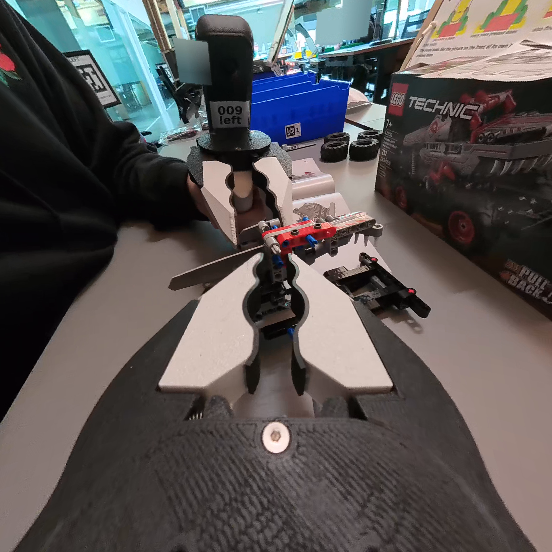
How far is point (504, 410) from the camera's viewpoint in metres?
0.142

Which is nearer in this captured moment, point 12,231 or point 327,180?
point 12,231

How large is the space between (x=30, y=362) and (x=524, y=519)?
0.394 m

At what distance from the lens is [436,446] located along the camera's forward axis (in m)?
0.052

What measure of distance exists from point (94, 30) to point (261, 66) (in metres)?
4.939

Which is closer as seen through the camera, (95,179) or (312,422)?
(312,422)

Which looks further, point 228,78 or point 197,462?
point 228,78

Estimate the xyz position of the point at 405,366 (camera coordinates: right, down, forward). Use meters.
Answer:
(0.038, 0.027, 0.069)

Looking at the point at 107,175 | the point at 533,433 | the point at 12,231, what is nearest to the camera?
the point at 533,433

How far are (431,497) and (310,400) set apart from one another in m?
0.129

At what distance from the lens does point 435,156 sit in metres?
0.240

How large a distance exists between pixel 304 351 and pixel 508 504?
0.145 metres

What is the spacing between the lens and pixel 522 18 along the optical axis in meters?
0.261

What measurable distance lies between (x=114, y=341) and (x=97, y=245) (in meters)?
0.176

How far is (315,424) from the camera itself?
0.170 feet

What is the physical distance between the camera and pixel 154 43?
177.97 inches

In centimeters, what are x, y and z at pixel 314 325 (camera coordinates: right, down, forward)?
(1.4, 1.8, 8.3)

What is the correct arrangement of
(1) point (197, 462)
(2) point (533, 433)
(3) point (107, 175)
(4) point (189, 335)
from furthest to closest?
(3) point (107, 175) → (2) point (533, 433) → (4) point (189, 335) → (1) point (197, 462)

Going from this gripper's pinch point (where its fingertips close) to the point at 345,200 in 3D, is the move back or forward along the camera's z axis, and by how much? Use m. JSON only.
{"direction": "forward", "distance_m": 0.205}

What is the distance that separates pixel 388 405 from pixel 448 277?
214mm

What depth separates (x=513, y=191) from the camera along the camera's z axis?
0.179 m

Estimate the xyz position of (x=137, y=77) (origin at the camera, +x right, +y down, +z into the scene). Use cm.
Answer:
(-270.1, -386.5, 450.9)

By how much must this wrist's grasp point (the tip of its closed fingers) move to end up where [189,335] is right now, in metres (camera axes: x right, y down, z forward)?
(-0.029, 0.034, -0.075)

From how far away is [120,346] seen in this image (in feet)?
0.722

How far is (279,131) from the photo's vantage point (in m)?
0.581

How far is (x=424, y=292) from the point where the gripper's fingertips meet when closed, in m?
0.152

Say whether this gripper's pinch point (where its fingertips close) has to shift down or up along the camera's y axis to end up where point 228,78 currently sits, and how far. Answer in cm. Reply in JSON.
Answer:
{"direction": "up", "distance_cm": 15.9}
